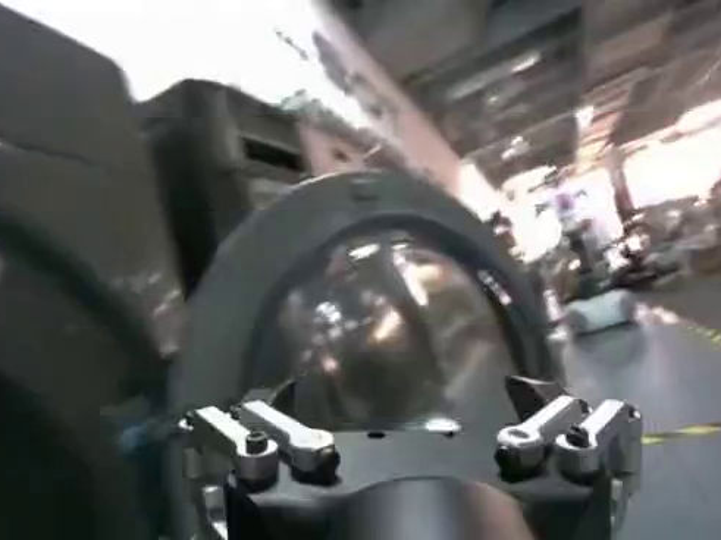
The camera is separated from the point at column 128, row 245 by 19 in.
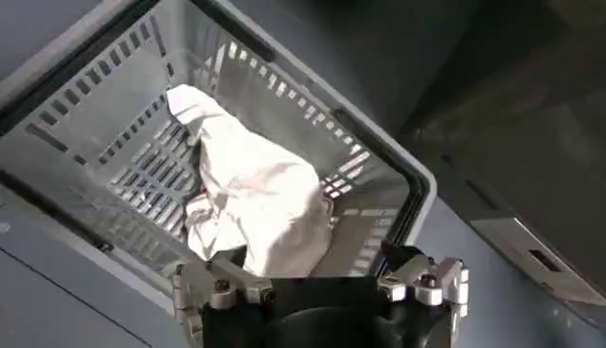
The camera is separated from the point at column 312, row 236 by 19 in.
